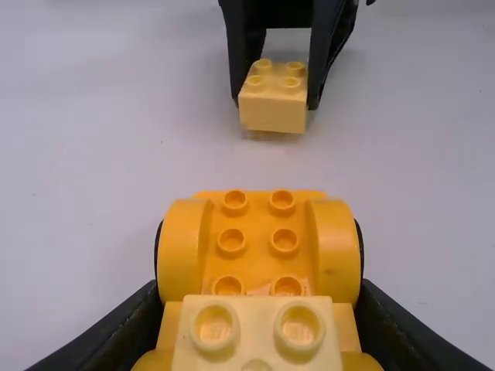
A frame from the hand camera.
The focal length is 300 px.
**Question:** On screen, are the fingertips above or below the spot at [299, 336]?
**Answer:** Above

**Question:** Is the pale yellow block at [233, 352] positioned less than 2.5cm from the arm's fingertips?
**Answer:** No

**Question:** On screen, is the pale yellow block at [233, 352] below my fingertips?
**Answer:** Yes

